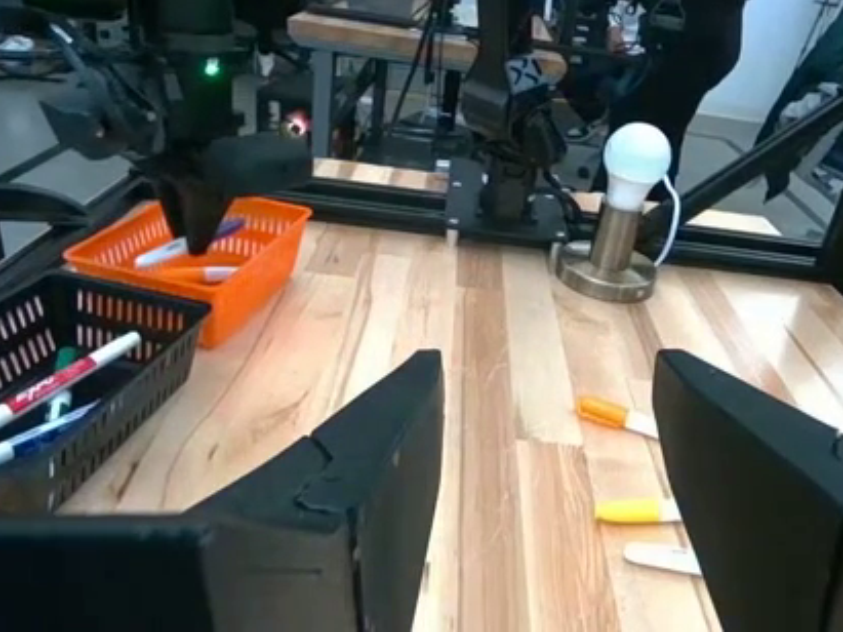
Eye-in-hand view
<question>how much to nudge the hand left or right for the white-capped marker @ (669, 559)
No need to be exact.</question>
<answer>Right 0.08 metres</answer>
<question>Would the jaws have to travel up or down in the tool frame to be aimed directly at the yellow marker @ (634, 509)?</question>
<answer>Down</answer>
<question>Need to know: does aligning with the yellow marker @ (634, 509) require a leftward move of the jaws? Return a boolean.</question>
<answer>False</answer>
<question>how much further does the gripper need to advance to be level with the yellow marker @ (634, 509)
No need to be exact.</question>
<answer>0.21 metres</answer>
